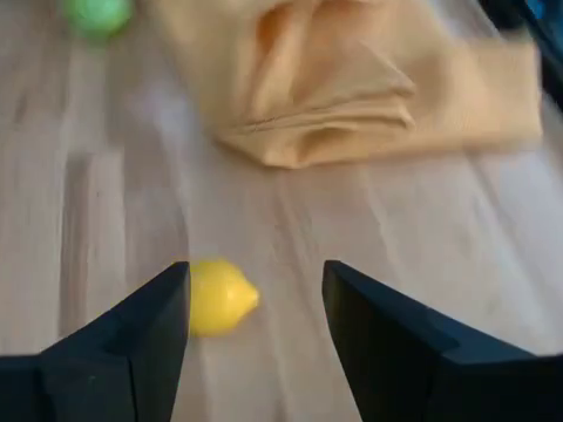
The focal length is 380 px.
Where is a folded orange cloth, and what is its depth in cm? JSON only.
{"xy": [359, 82], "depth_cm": 26.6}
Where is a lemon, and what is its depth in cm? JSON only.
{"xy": [221, 297], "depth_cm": 21.7}
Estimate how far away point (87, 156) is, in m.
0.298
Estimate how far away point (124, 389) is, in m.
0.058
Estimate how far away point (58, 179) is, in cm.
28.9
